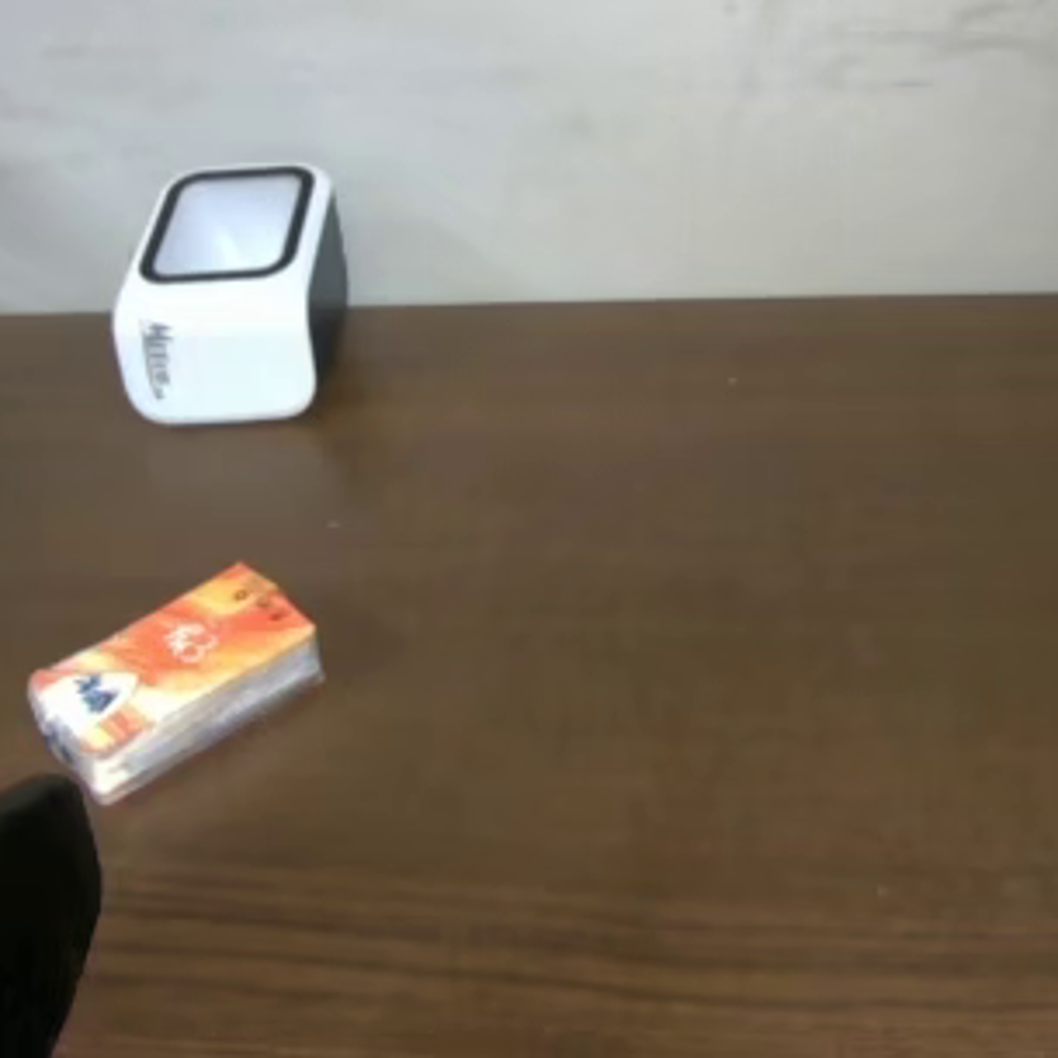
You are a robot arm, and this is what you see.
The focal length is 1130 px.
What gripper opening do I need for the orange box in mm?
46
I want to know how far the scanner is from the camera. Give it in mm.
509
